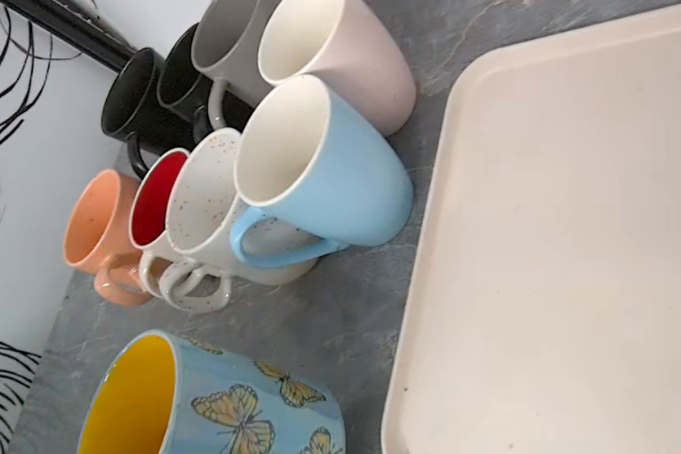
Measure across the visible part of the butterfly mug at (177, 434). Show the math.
Physical size ≈ 13.5 cm
Edges: (83, 428), (344, 447)
Size in pixels = √((344 − 83)² + (447 − 428)²) = 262 px
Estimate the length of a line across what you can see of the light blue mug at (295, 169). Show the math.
Physical size ≈ 10.0 cm
Edges: (236, 183), (391, 148)
Size in pixels = √((391 − 236)² + (183 − 148)²) = 159 px
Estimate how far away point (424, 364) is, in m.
0.334
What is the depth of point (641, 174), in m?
0.292
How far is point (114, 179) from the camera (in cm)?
48.9
